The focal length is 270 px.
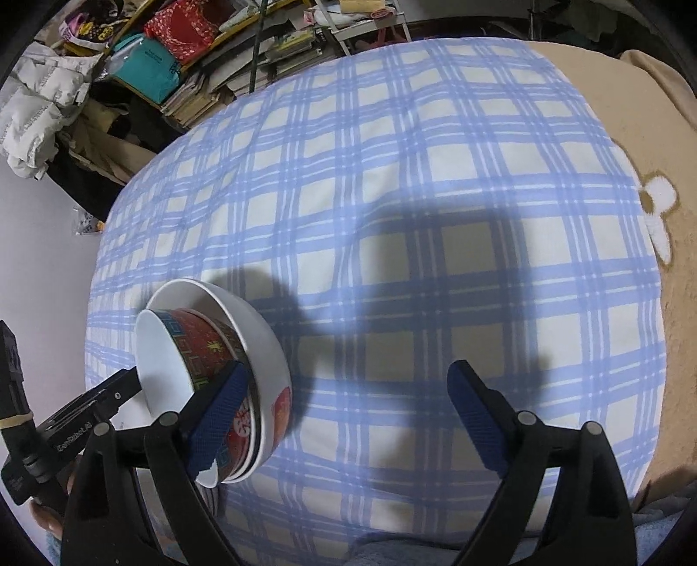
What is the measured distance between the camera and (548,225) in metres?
0.122

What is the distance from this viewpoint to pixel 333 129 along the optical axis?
20.0 cm

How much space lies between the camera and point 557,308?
0.376 feet

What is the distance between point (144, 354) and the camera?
0.146 meters

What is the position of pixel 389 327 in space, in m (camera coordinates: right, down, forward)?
(0.024, 0.022, 0.152)

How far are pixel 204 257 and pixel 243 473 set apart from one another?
0.184 meters

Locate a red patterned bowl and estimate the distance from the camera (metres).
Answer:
(204, 343), 0.117 metres

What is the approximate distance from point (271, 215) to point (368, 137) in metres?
0.098

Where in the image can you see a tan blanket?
(631, 109)

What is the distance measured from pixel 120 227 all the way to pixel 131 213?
0.049m

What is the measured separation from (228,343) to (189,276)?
14.2cm

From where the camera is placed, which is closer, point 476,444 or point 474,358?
point 476,444

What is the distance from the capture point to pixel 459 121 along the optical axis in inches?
5.99

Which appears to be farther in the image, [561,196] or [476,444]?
[561,196]

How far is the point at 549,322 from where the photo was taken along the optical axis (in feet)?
0.378

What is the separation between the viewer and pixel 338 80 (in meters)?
0.218

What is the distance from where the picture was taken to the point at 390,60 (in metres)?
0.202

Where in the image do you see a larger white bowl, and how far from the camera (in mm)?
(261, 343), 134 mm

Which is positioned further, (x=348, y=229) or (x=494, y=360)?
(x=348, y=229)

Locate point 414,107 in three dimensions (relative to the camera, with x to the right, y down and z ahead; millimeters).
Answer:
(53, -142, 172)
